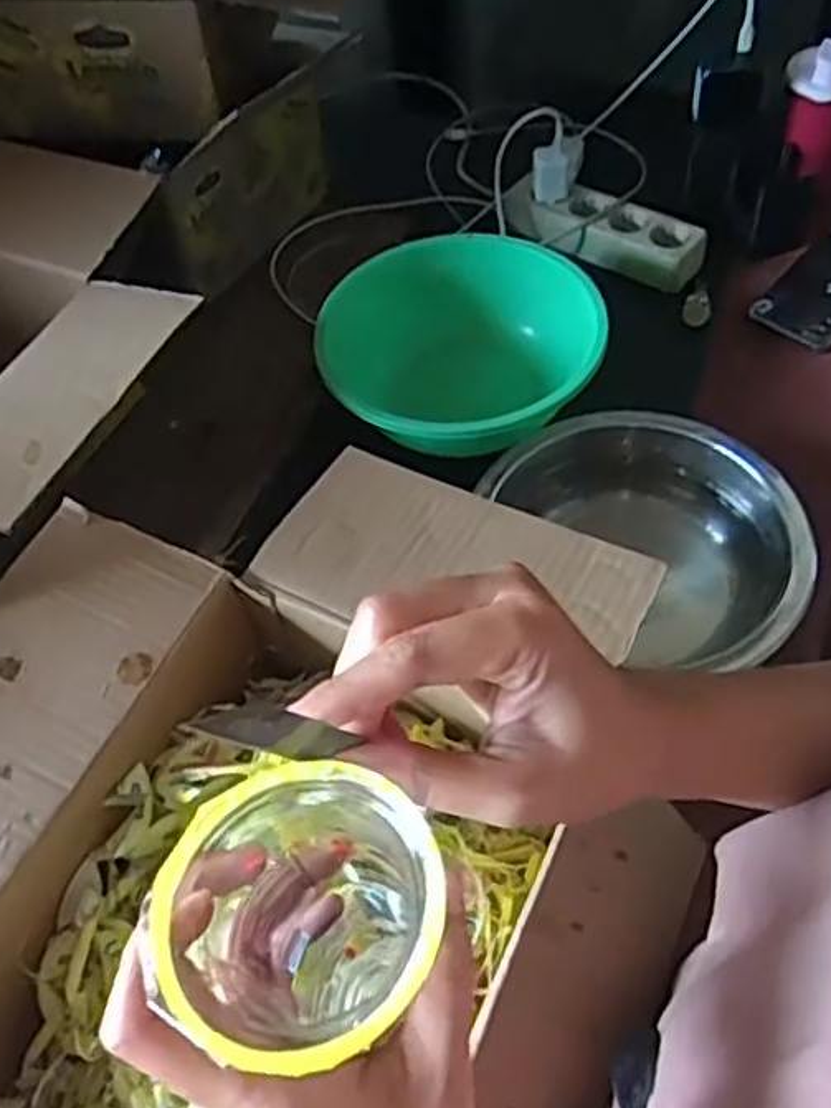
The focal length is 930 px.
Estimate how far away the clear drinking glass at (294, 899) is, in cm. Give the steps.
Edge pixels: (294, 760), (294, 1078)
Real size ≈ 9.1 cm
Size in the image = 1078 - 760 = 318 px
Distance = focal length * real size / size in the image = 930 * 9.1 / 318 = 26.6 cm
